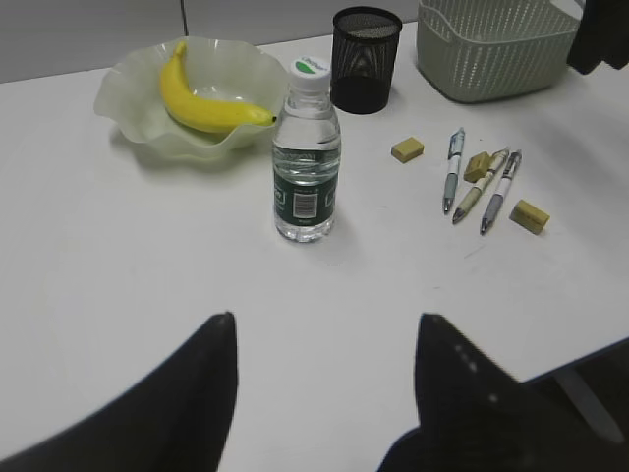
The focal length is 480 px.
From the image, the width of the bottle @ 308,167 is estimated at 5.5 cm.
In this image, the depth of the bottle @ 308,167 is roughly 38.3 cm.
